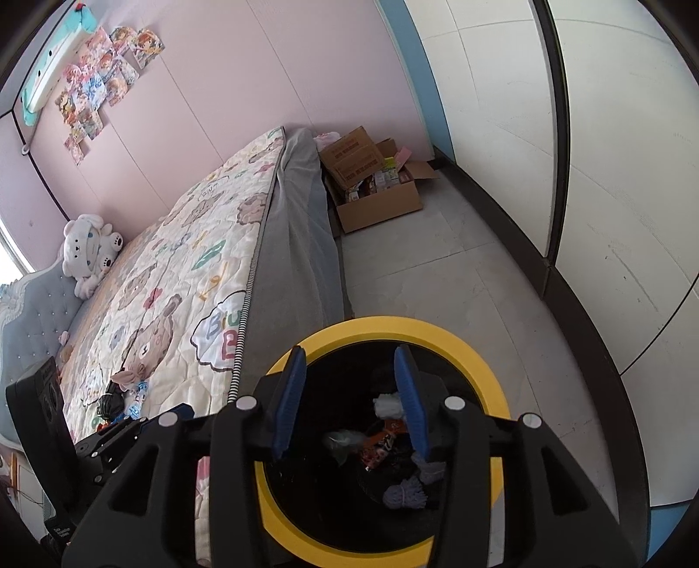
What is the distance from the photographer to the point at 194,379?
30.4 cm

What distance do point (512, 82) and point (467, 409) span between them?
712 millimetres

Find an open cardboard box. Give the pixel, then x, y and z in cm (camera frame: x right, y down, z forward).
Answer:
(371,192), at (11.3, -49.1, 138.6)

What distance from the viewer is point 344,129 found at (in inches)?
53.83

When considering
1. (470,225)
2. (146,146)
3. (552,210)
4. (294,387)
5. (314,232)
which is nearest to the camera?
(294,387)

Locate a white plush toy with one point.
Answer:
(88, 251)

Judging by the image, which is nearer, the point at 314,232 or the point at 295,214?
the point at 295,214

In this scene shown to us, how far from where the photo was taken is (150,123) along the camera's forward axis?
1119mm

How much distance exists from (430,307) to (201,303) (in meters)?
0.75

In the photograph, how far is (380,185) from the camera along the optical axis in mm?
1409

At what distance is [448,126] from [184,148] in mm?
1538

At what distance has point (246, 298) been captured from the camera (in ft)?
1.28

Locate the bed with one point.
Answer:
(175, 270)

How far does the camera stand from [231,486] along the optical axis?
0.05 meters

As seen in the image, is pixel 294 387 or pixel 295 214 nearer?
pixel 294 387

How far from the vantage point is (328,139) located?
1.20 meters

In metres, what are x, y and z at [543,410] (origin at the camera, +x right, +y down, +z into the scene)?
(0.525, 0.345, 0.530)

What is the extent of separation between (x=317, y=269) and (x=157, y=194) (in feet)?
5.44

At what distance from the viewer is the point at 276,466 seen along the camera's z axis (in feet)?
0.82

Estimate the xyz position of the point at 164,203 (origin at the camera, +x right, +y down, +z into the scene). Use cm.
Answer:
(-135.4, -58.2, 154.8)
